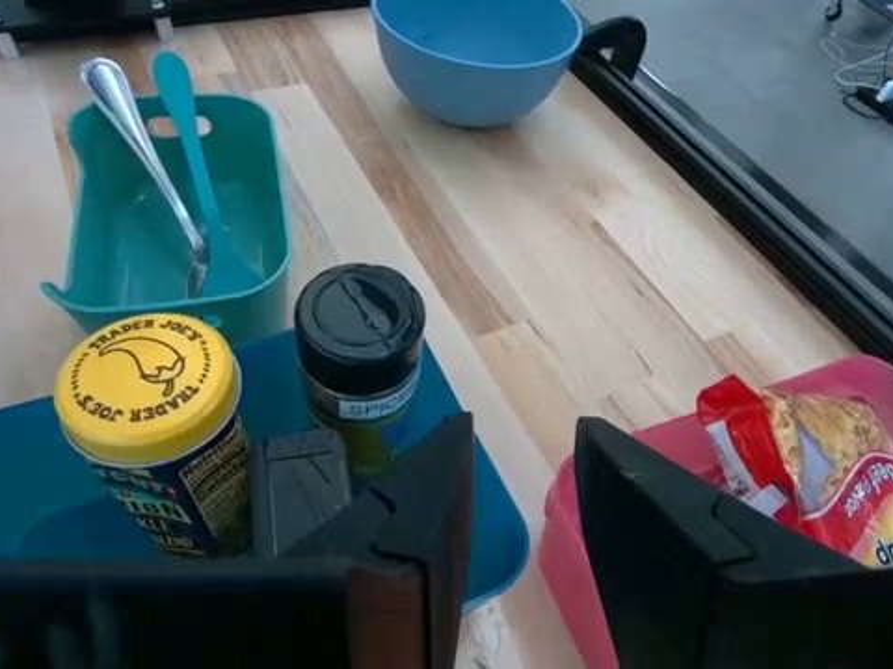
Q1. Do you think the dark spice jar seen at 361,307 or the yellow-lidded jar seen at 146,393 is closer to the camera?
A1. yellow-lidded jar

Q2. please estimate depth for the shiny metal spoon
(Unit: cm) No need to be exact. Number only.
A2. 30

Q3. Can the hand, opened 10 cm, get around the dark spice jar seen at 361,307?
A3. yes

